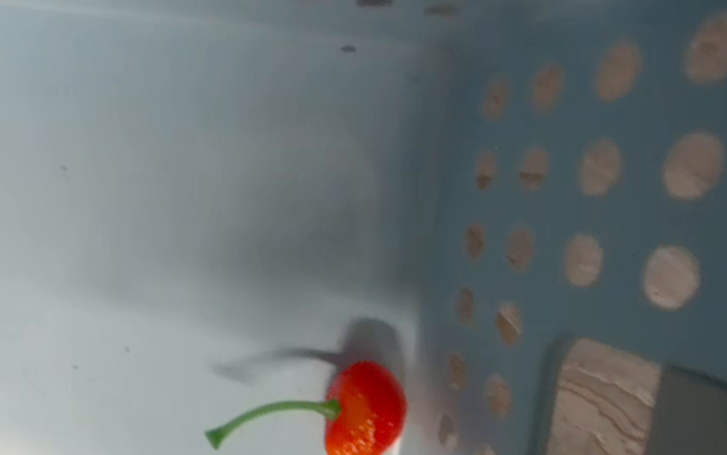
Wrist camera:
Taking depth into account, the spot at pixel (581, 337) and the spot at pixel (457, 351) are 1.5 inches apart.
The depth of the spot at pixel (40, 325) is 4.8 inches.
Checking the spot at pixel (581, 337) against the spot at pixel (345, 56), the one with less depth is the spot at pixel (581, 337).
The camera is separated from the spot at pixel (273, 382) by 5.6 inches.
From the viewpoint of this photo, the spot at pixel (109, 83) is 4.9 inches away.
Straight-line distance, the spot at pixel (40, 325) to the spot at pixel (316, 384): 3.0 inches.
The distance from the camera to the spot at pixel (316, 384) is 5.8 inches.
